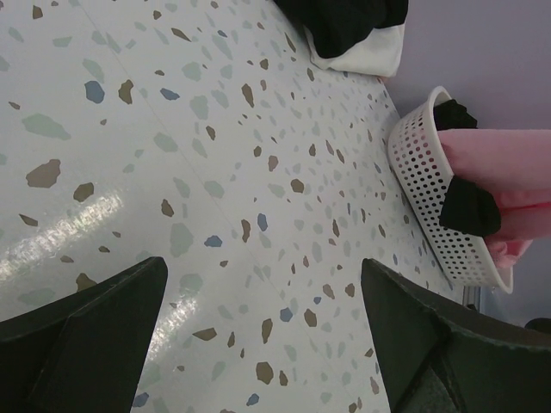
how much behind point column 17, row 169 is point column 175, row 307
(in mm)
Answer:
43
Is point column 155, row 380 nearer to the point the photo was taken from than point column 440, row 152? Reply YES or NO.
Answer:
YES
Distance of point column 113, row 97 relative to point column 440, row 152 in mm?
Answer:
423
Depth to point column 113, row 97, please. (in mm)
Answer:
222
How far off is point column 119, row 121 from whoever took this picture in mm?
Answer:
220
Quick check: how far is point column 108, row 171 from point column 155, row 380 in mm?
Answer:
128
